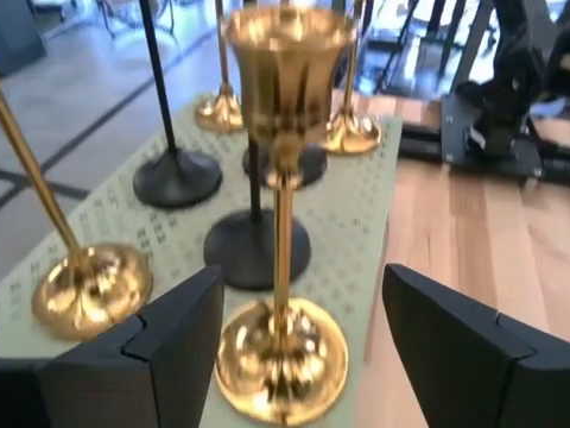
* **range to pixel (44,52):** 3.06m.
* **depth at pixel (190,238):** 0.26m.
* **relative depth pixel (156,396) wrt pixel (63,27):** -3.35m.
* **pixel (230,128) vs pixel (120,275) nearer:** Pixel (120,275).
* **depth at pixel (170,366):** 0.07m.
